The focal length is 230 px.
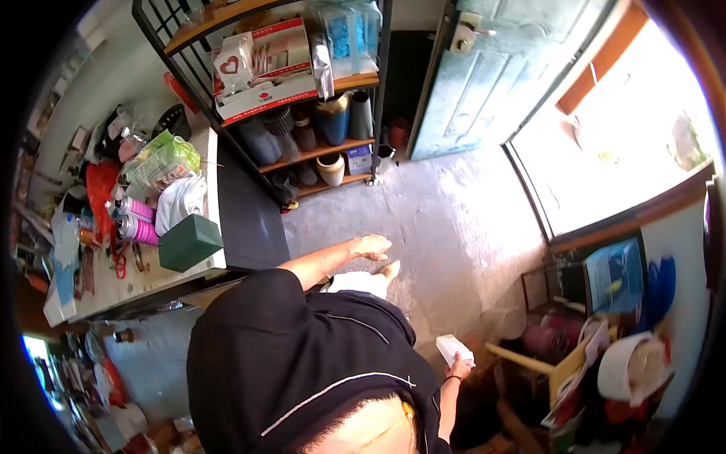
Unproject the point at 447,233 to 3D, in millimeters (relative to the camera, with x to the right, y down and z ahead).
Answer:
(512, -13, 1435)

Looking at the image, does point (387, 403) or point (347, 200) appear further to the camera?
point (347, 200)

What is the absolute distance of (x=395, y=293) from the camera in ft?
4.500

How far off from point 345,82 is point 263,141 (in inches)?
15.69

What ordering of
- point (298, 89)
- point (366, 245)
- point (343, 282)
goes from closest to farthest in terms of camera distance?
point (366, 245)
point (343, 282)
point (298, 89)

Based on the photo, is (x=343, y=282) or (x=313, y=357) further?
(x=343, y=282)

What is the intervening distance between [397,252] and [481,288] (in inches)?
24.26

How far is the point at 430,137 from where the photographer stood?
1.269m

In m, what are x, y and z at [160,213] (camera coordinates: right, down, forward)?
(-0.580, -0.062, 0.456)

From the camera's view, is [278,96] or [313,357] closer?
[313,357]

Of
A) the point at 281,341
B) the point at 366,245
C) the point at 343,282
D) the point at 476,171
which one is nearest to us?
the point at 281,341

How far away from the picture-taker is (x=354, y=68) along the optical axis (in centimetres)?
62.9

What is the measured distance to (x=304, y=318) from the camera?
0.752 feet

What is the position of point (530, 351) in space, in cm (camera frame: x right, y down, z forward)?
(93.9, 67.0, 97.7)

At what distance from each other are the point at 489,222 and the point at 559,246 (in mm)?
644

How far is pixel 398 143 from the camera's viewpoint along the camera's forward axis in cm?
143.6

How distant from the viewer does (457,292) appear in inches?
53.61

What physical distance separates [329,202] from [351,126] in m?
0.589

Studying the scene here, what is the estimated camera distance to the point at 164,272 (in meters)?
0.483

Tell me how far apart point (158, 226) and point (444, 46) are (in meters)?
1.113

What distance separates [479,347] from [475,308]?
0.281m

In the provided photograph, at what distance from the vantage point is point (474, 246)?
1.422 m

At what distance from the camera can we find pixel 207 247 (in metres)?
0.448
